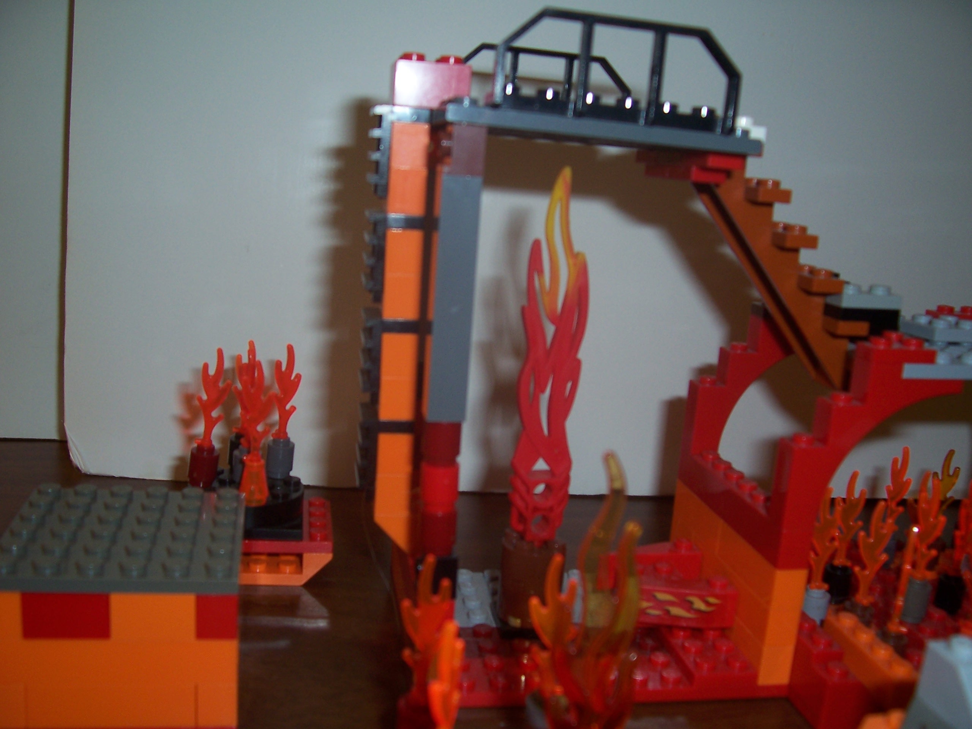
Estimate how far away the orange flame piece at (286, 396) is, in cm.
26.9
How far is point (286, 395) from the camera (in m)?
0.27
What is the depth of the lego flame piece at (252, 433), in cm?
25.8
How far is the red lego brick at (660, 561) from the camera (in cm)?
24.8
